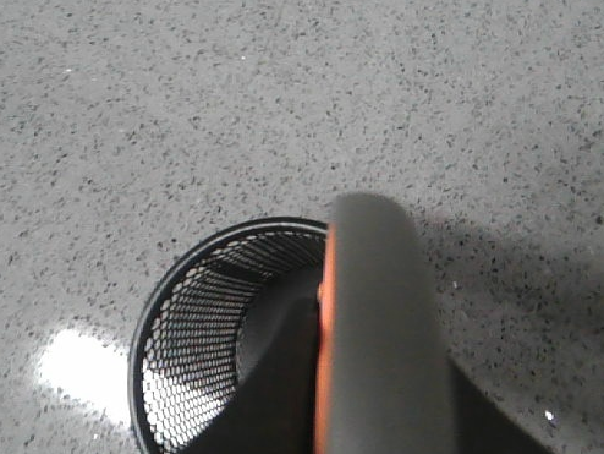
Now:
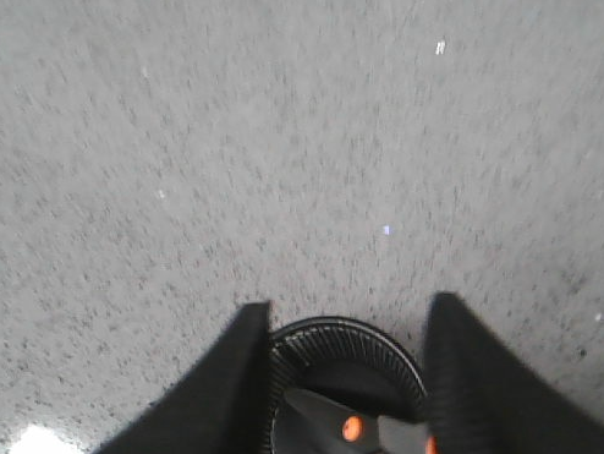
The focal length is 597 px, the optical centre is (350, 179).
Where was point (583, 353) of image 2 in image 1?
[600, 219]
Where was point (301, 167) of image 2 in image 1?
[239, 21]
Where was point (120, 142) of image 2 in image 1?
[12, 9]
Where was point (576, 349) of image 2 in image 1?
[591, 216]
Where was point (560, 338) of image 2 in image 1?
[570, 204]
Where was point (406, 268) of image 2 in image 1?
[377, 136]
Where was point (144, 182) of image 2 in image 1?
[46, 56]
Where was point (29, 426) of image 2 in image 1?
out of view
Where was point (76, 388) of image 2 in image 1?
out of view
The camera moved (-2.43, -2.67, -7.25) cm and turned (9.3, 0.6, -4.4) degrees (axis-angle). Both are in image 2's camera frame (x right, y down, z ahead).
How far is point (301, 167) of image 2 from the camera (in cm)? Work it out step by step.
Match in image 1: (239, 21)
Lens distortion: small
Corrected for the turn = (239, 21) rotated by (-9.3, -0.6, 4.4) degrees = (244, 113)
Shift in x = 244 − 301 = -57 px
Pixels from centre = 244 − 350 = -106 px
Depth = (focal length × move right − pixels from centre × move ahead) / shift = (597 × (-2.43) − (-106) × (-7.25)) / (-57) = (-1450.71 − 768.5) / (-57) = -2219.21 / (-57) = 38.9 cm
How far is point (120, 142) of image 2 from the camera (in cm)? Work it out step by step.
Match in image 1: (12, 9)
Lens distortion: small
Corrected for the turn = (12, 9) rotated by (-9.3, -0.6, 4.4) degrees = (26, 85)
Shift in x = 26 − 120 = -94 px
Pixels from centre = 26 − 350 = -324 px
Depth = (focal length × move right − pixels from centre × move ahead) / shift = (597 × (-2.43) − (-324) × (-7.25)) / (-94) = (-1450.71 − 2349) / (-94) = -3799.71 / (-94) = 40.4 cm
